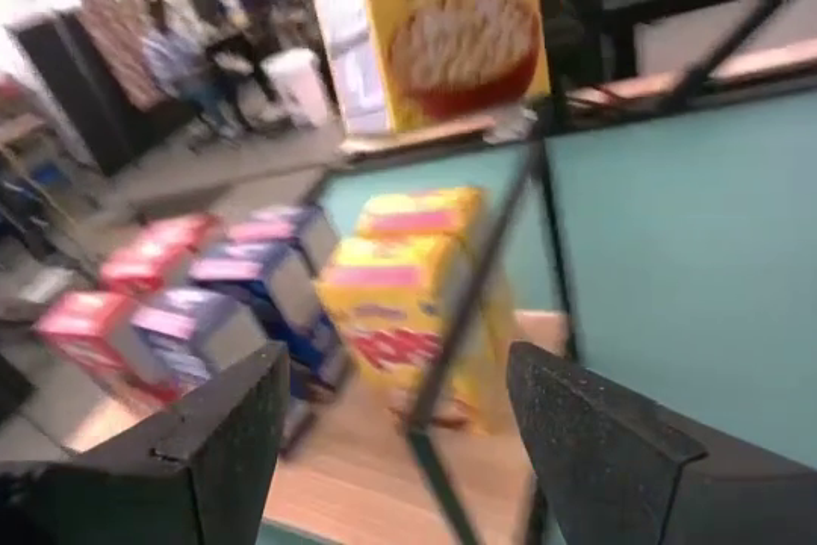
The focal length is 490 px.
- tell me up or down in the wrist image to point at the yellow box located at <460, 47>
- up
- lateral delta fingertips to the blue box located at <254, 271>
(in metres)
- left: 0.075 m
- So how far away from us is the blue box located at <254, 271> in this picture? (in metres)
- 0.311 m
